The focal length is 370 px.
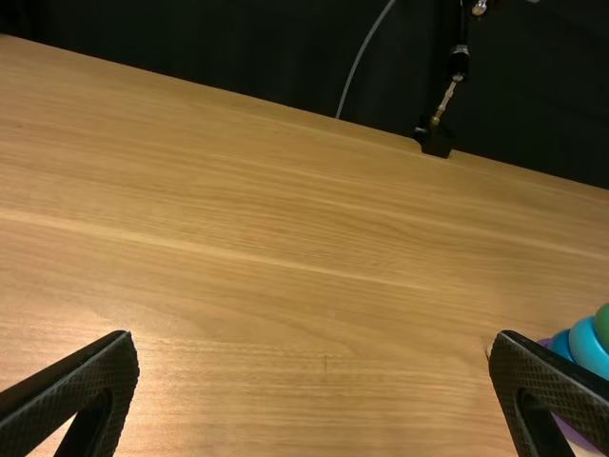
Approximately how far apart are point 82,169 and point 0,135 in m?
0.087

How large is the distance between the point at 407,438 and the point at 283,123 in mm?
425

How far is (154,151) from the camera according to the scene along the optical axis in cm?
39.1

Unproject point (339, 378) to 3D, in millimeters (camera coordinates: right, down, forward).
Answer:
(21, 101, 247)

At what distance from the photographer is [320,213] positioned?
0.387 metres

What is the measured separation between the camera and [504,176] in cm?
60.8

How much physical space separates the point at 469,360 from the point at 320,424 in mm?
138

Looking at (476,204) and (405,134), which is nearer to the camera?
(476,204)

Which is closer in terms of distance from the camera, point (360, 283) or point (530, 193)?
point (360, 283)

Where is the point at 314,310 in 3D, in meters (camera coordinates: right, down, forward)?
(0.005, 0.065, 0.287)

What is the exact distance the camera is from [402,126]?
68.1 centimetres

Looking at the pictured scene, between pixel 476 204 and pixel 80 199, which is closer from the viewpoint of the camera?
pixel 80 199

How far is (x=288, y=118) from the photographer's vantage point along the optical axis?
55.2 cm

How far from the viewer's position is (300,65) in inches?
24.32

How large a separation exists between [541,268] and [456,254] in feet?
0.373

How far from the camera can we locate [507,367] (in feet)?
0.245

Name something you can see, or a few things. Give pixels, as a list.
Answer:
- green ring (603,326)
- light blue ring (588,350)

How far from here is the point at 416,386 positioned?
0.848ft
